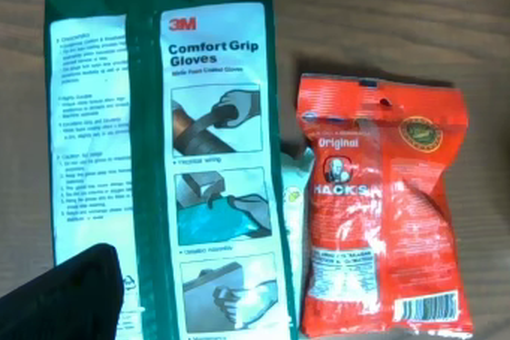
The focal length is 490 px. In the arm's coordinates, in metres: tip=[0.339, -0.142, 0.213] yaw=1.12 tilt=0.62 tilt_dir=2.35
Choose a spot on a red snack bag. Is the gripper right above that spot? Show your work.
Red snack bag: at (385, 128)
Where the gripper would land: (248, 201)
Offset right in the picture ≈ 0.084 m
Offset up in the picture ≈ 0.042 m
Picture right, in the arm's axes = (cos(yaw), sin(yaw)) = (cos(1.12), sin(1.12)) = (0.436, 0.900)
Picture up, in the arm's axes = (-sin(yaw), cos(yaw)) = (-0.900, 0.436)
Move = offset right × picture right + offset up × picture up = 0.084 × (0.436, 0.900) + 0.042 × (-0.900, 0.436) = (-0.001, 0.094) m
Goal = tip + move = (0.339, -0.142) + (-0.001, 0.094) = (0.338, -0.048) m
Length of the move = √((-0.001)² + 0.094²) = 0.094 m
Lined up (within 0.02 m)? 0.094 ≥ 0.02, so no
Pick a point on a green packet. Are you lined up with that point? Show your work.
Green packet: at (159, 8)
Where the gripper would land: (248, 201)
Offset right in the picture ≈ -0.053 m
Offset up in the picture ≈ 0.110 m
Picture right, in the arm's axes = (cos(yaw), sin(yaw)) = (cos(1.12), sin(1.12)) = (0.436, 0.900)
Picture up, in the arm's axes = (-sin(yaw), cos(yaw)) = (-0.900, 0.436)
Move = offset right × picture right + offset up × picture up = -0.053 × (0.436, 0.900) + 0.110 × (-0.900, 0.436) = (-0.122, 0.000) m
Goal = tip + move = (0.339, -0.142) + (-0.122, 0.000) = (0.217, -0.142) m
Length of the move = √((-0.122)² + 0.000²) = 0.122 m
Lined up (within 0.02 m)? 0.122 ≥ 0.02, so no
